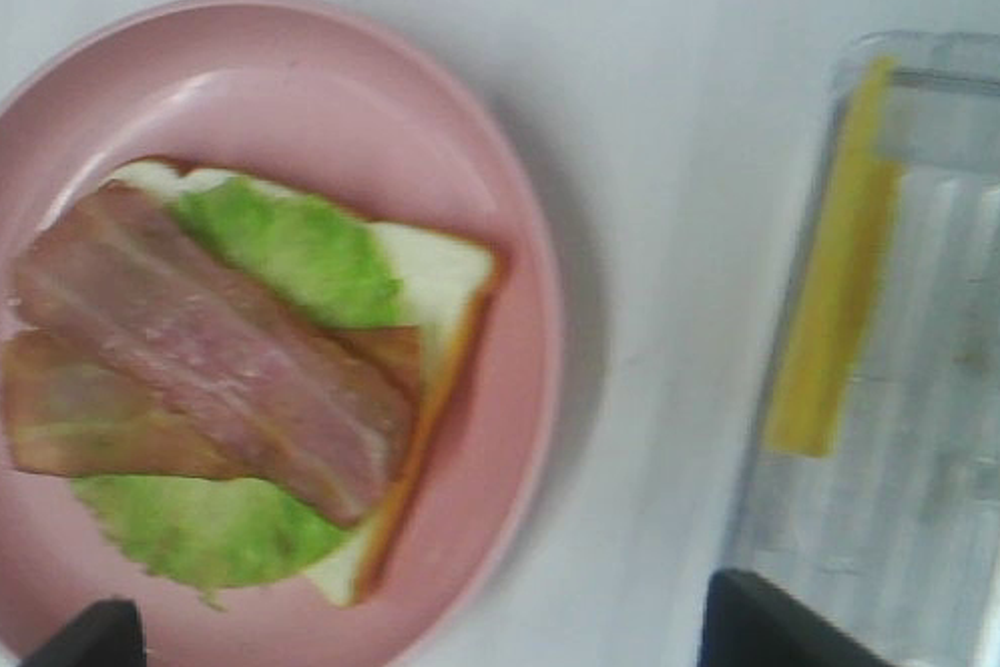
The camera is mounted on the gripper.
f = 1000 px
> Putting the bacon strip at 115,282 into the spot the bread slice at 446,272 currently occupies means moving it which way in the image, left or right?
right
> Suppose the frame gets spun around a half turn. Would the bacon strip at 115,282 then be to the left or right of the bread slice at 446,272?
right
